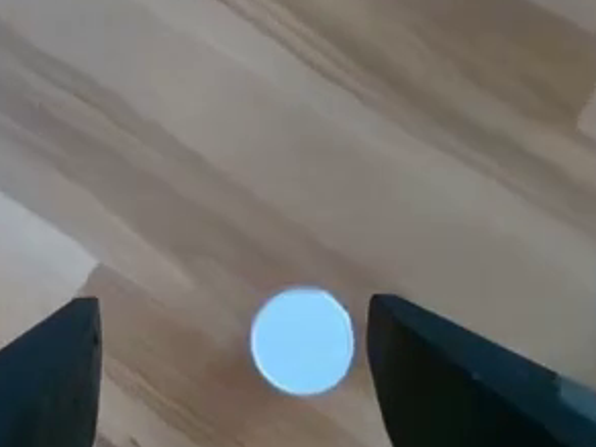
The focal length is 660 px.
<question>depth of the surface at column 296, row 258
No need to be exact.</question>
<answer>24 cm</answer>
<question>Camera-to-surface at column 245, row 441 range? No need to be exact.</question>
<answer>23 cm</answer>
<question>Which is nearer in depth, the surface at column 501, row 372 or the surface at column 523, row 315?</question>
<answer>the surface at column 501, row 372</answer>
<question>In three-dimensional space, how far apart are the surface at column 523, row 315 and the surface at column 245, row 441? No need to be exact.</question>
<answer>11 cm</answer>
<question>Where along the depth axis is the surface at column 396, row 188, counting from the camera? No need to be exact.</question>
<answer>25 cm</answer>
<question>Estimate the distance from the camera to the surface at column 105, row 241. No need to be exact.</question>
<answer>23 cm</answer>
